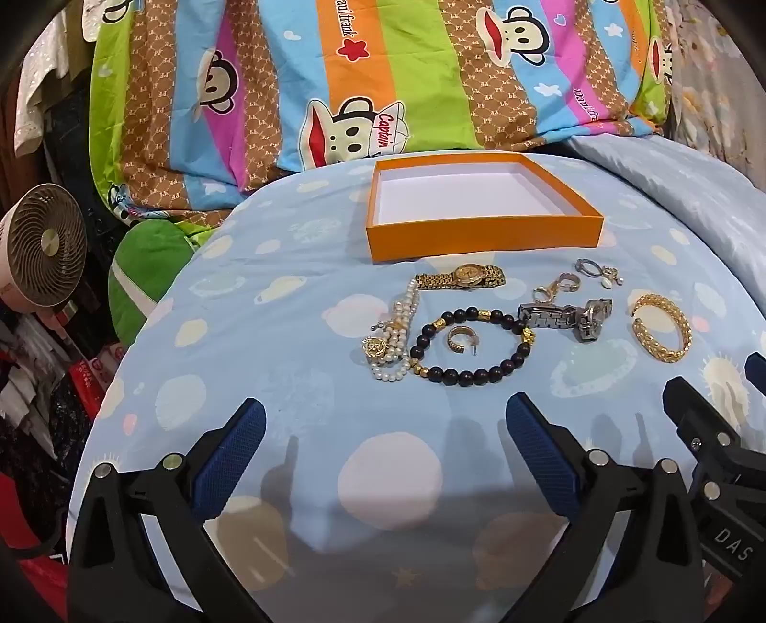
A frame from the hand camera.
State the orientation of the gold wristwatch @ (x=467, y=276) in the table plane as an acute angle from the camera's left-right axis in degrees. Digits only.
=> 12
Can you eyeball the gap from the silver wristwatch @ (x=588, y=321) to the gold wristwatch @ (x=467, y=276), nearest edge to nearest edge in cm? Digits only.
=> 3.5
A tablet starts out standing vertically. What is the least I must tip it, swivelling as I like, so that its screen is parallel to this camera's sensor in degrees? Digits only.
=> 44
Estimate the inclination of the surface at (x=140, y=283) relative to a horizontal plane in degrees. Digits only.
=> 56
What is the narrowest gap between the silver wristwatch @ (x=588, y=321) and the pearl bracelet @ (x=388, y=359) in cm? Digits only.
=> 6.2
